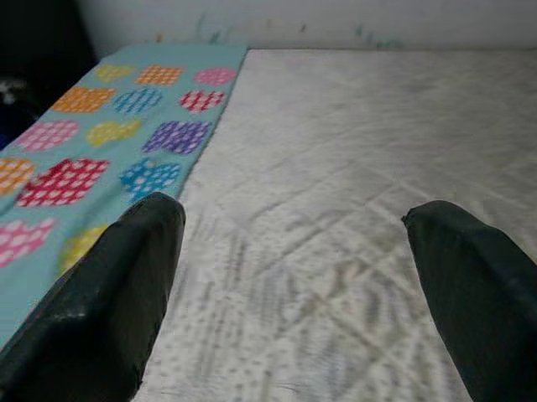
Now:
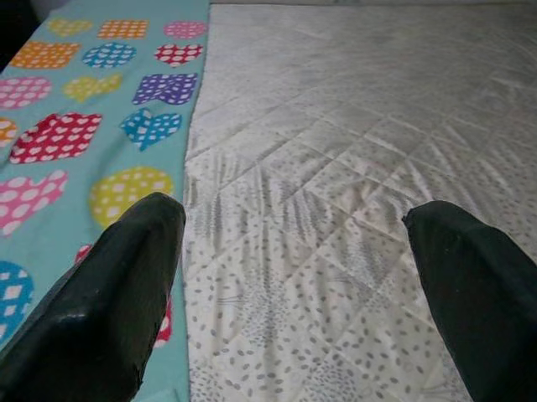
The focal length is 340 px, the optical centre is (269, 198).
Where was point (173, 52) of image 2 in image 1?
[196, 98]
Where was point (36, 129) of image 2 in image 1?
[49, 172]
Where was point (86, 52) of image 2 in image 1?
[118, 97]
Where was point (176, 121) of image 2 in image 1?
[175, 173]
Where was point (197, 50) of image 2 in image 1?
[219, 98]
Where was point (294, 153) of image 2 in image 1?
[282, 219]
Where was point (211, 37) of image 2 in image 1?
[238, 83]
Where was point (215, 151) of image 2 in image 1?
[202, 209]
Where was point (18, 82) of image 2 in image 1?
[52, 125]
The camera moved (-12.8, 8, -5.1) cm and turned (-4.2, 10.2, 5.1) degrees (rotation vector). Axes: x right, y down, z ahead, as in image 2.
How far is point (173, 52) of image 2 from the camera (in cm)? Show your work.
In image 1: (196, 98)
Lens distortion: small
Corrected for the turn = (196, 98) rotated by (4.2, -10.2, -5.1) degrees = (116, 74)
Disparity in x = 116 − 173 = -57 px
Pixels from centre = 116 − 269 = -153 px
Depth = (focal length × move right − pixels from centre × move ahead) / disparity = (340 × (-12.8) − (-153) × (-5.1)) / (-57) = (-4352 − 780.3) / (-57) = -5132.3 / (-57) = 90.0 cm
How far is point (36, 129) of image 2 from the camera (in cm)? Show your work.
In image 1: (49, 172)
Lens distortion: small
Corrected for the turn = (49, 172) rotated by (4.2, -10.2, -5.1) degrees = (-54, 167)
Disparity in x = -54 − 36 = -90 px
Pixels from centre = -54 − 269 = -323 px
Depth = (focal length × move right − pixels from centre × move ahead) / disparity = (340 × (-12.8) − (-323) × (-5.1)) / (-90) = (-4352 − 1647.3) / (-90) = -5999.3 / (-90) = 66.7 cm
